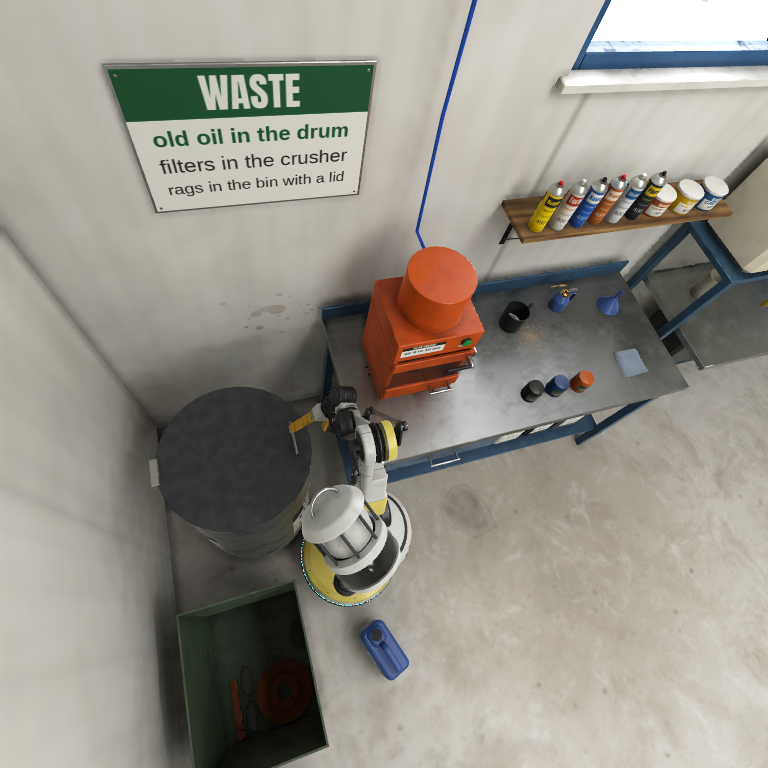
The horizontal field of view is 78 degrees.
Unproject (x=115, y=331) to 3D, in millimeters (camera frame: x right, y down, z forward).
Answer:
(-1024, -200, 1790)

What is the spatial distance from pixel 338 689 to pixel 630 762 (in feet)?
4.810

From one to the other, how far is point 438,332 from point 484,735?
197.9cm

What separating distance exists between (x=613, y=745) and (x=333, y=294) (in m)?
2.551

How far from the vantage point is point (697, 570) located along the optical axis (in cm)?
275.7

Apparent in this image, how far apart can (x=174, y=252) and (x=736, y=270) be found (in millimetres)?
2319

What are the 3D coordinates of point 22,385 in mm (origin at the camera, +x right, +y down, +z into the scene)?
(-935, 4, 1213)

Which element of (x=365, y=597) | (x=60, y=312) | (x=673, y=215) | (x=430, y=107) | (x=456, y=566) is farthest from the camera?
(x=456, y=566)

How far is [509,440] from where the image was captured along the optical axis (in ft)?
8.819

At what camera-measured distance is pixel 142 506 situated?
6.742ft

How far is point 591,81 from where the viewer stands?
4.486 feet

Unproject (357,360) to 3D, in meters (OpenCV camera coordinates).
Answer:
(-0.112, -0.100, 1.990)

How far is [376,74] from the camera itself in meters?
1.193

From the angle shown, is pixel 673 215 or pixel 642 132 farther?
pixel 673 215

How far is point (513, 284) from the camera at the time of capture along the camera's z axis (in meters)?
2.258

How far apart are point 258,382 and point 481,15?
1.855 metres

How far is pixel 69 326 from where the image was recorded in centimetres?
162.6

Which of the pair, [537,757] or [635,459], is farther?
[635,459]

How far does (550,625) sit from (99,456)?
2.310m

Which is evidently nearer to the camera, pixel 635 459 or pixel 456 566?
pixel 456 566

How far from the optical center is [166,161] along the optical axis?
48.38 inches

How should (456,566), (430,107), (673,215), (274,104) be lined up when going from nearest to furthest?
(274,104) < (430,107) < (673,215) < (456,566)

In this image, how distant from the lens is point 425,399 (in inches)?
77.11
